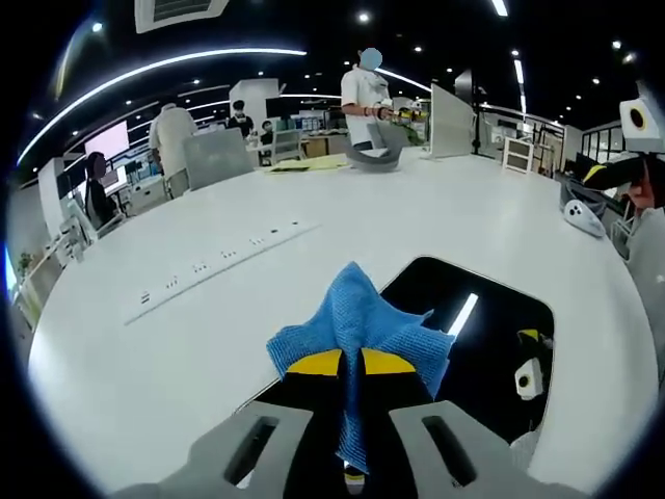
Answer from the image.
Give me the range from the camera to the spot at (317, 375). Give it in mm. 78 millimetres
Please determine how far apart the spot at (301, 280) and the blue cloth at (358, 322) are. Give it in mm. 91 millimetres
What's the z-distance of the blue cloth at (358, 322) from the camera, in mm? 130 millimetres
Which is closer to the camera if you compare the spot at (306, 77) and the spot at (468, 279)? the spot at (468, 279)
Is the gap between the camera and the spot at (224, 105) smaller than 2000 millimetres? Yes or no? no
